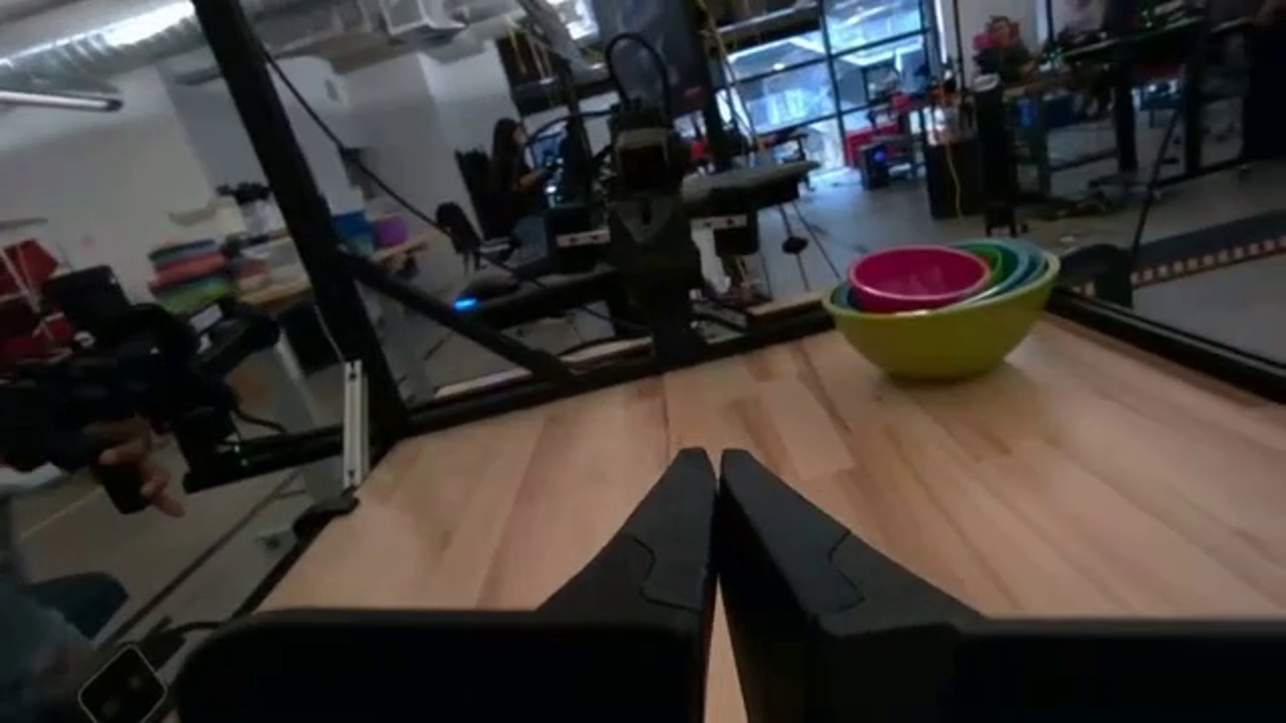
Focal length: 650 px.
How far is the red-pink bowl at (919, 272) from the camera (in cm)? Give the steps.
Physical size ≈ 11.6 cm
Edge pixels: (848, 279), (989, 279)
Size in pixels = 989 − 848 = 141 px
Depth = focal length × physical size / size in pixels = 650 × 11.6 / 141 = 53.5 cm
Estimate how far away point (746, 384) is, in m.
0.658
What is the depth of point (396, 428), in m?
0.770
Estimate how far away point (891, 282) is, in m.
0.595
